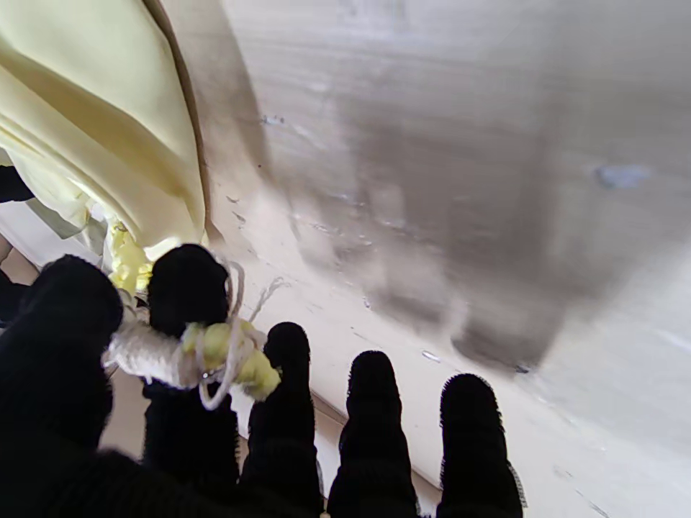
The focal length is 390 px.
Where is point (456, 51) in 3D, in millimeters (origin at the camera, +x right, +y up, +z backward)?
(19, 37, -74)

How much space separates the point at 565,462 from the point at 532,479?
57 millimetres

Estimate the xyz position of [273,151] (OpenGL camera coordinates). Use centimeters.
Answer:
(-2.6, 3.8, -13.7)

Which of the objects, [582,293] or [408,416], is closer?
[582,293]

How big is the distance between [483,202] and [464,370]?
0.098 metres

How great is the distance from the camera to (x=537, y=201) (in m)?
0.087

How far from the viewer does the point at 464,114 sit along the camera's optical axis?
3.23 inches

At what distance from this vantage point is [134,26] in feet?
0.379

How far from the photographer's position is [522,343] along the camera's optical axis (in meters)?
0.129

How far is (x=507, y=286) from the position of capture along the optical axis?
0.113 metres

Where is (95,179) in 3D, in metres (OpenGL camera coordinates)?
(-0.094, 0.030, -0.136)

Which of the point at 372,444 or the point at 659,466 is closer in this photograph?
the point at 372,444

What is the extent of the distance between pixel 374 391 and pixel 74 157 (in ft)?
0.439

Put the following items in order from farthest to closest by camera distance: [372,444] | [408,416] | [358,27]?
1. [408,416]
2. [372,444]
3. [358,27]

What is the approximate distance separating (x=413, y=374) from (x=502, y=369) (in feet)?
0.246

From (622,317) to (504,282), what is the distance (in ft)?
0.085

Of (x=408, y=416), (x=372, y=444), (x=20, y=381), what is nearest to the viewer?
(x=20, y=381)

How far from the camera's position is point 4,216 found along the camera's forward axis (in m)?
0.668

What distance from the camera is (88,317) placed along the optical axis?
0.068 meters

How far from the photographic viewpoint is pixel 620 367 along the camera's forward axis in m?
0.110

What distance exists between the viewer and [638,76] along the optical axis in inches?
2.42

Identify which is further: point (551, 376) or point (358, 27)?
point (551, 376)
